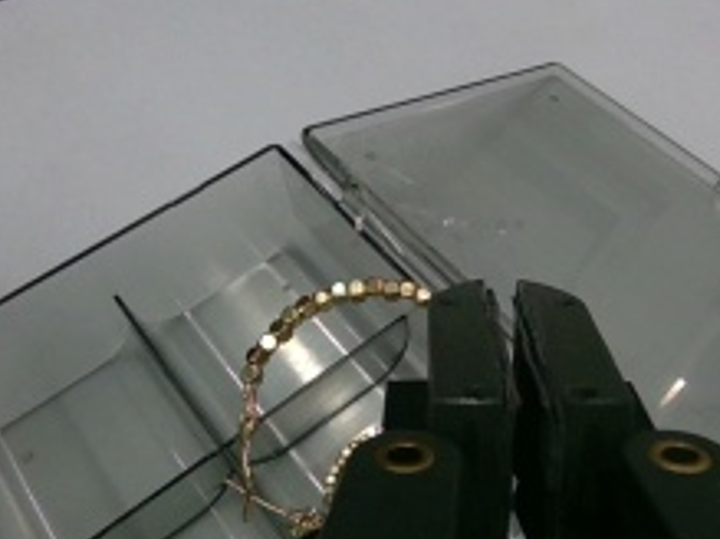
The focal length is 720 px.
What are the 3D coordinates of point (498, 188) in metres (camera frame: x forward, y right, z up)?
(0.247, 0.049, 0.028)

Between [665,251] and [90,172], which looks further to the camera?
[90,172]

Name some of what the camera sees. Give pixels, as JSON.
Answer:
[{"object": "gold beaded bracelet", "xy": [310, 379]}]

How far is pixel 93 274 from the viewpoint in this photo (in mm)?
200

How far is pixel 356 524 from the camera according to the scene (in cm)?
6.1

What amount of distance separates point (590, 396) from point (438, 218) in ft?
0.427

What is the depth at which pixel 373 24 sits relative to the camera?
1.026ft

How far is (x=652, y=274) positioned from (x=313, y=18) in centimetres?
18.6

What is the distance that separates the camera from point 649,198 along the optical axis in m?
0.240

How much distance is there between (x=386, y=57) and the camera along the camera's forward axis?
0.984 ft

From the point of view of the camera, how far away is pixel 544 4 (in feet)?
1.016

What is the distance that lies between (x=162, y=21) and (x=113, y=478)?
207 mm

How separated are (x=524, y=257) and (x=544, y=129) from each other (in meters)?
0.061

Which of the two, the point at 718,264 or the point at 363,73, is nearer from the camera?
the point at 718,264

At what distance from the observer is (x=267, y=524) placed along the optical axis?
19.1 cm

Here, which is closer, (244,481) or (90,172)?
(244,481)

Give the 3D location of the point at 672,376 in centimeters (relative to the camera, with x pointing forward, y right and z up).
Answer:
(20.4, 9.3, -3.2)

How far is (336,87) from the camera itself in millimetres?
292
